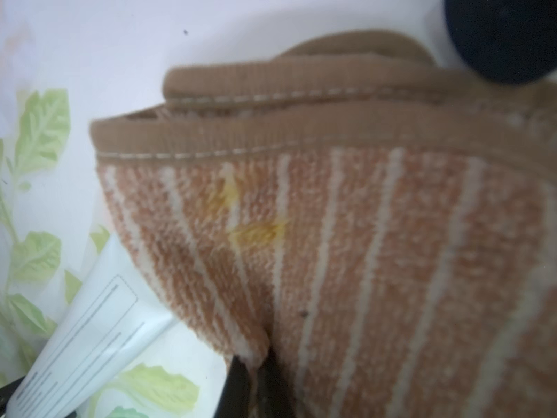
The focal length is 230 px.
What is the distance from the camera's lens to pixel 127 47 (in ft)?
0.289

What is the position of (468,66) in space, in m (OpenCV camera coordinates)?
(0.050, -0.035, 0.069)

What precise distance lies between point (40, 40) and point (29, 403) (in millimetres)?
179

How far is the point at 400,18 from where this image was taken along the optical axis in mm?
69

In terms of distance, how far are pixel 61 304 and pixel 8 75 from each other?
0.119 meters

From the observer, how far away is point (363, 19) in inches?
2.79

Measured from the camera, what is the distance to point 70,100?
0.323ft

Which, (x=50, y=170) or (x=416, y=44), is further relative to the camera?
(x=50, y=170)

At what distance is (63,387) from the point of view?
113mm

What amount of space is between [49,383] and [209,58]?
0.174 metres

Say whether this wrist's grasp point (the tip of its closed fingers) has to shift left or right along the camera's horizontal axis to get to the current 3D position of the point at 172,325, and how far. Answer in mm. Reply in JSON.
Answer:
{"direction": "left", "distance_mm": 44}

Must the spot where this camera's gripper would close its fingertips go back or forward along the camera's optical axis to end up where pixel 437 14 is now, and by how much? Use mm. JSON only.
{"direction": "back", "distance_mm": 26}

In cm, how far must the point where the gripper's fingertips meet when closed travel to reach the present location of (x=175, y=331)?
4.8

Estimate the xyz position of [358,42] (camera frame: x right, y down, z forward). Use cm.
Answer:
(2.2, -4.5, 7.1)

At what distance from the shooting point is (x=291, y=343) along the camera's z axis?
0.082 meters

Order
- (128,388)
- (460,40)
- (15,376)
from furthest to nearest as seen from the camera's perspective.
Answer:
(15,376)
(128,388)
(460,40)

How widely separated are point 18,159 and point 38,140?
2.0 cm

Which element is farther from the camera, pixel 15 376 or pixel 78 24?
pixel 15 376

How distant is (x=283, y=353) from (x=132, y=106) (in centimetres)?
10.8

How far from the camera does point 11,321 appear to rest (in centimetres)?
14.4

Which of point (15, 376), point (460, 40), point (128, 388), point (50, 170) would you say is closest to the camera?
point (460, 40)

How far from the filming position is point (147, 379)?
12.7 centimetres

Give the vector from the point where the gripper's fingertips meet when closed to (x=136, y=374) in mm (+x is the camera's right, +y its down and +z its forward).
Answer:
(-74, 39, 34)

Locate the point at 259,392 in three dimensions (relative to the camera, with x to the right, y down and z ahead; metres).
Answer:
(-0.006, 0.053, 0.071)

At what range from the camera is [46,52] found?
0.316ft

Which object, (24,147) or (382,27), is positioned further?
(24,147)

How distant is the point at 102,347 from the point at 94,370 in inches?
0.61
